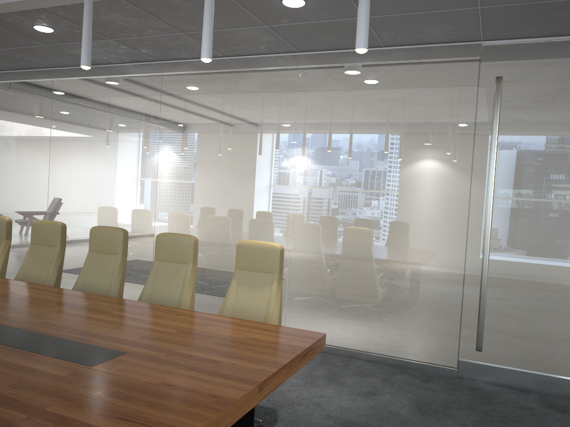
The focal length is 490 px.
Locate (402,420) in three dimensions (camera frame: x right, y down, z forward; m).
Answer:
(0.98, 1.72, 4.11)

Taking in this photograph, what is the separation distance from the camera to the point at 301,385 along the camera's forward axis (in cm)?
474

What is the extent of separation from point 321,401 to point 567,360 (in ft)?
8.19

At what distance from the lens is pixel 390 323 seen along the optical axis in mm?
5478

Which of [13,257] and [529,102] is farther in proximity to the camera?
[13,257]

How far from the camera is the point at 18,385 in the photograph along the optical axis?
2196mm

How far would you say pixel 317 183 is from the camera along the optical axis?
580 cm

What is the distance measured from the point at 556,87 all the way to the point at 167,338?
4.35 metres

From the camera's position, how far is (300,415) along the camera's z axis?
13.4 ft

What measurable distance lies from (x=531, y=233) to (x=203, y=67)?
4.33 m

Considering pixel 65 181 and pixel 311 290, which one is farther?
pixel 65 181

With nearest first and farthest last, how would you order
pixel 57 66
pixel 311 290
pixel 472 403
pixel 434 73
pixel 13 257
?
pixel 472 403 → pixel 434 73 → pixel 311 290 → pixel 57 66 → pixel 13 257

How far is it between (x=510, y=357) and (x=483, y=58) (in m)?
3.09

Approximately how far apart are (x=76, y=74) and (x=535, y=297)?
6.64 meters

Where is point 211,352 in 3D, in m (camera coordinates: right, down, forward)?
(-0.42, 0.79, 2.80)

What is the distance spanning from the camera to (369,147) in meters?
5.55

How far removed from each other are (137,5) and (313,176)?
2578 millimetres

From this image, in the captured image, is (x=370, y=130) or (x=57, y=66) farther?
(x=57, y=66)

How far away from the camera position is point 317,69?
5783 mm

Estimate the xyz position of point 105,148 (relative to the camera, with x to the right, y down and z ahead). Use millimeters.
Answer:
(-2560, -933, 7038)

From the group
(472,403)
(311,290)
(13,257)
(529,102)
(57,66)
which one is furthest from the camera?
(13,257)

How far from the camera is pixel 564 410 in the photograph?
14.8ft

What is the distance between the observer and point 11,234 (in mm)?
5384
